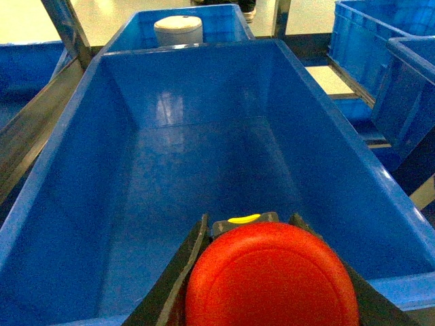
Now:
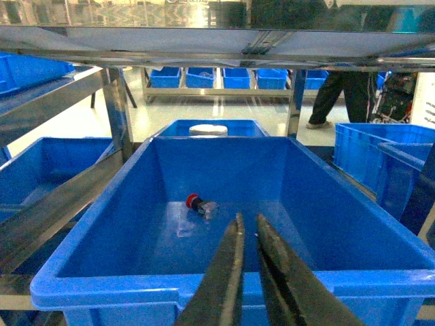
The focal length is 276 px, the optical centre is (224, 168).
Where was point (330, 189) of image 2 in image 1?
[322, 126]
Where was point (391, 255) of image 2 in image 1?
[385, 230]
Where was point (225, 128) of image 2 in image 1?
[198, 21]
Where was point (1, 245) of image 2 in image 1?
out of view
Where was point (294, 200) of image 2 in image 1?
[281, 122]
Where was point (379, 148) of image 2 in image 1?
[387, 46]
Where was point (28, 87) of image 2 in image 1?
out of view
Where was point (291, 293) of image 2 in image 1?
on the gripper
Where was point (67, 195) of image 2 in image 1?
[22, 132]
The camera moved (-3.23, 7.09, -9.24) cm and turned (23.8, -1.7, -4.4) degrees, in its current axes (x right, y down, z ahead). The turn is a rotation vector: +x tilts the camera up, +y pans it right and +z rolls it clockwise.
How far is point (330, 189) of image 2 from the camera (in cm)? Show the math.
Same point in image 1: (322, 126)
Lens distortion: small
Without the rotation = (322, 126) rotated by (-23.8, 1.7, 4.4) degrees = (333, 251)
Disparity in y = 251 - 189 = 62 px
Pixels from centre = 251 - 168 = 83 px
Depth = (focal length × move down - pixels from centre × move ahead) / disparity = (276 × 7.09 - 83 × (-9.24)) / 62 = (1956.84 - (-766.92)) / 62 = 2723.76 / 62 = 43.9 cm
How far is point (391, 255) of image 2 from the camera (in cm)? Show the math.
Same point in image 1: (385, 230)
Lens distortion: small
Without the rotation = (385, 230) rotated by (-23.8, 1.7, 4.4) degrees = (423, 392)
Disparity in y = 392 - 255 = 137 px
Pixels from centre = 392 - 168 = 224 px
Depth = (focal length × move down - pixels from centre × move ahead) / disparity = (276 × 7.09 - 224 × (-9.24)) / 137 = (1956.84 - (-2069.76)) / 137 = 4026.6 / 137 = 29.4 cm
